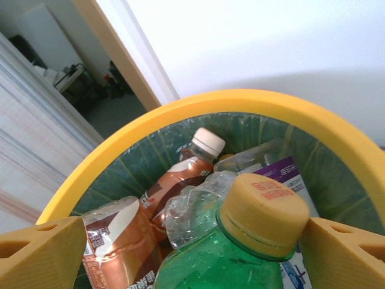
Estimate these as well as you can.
Relative to the hand, does the cap at pixel (265, 208) fall on the left or right?
=> right
up or down, tool frame, gripper line to the cap at pixel (265, 208), how far
=> 0.02m up
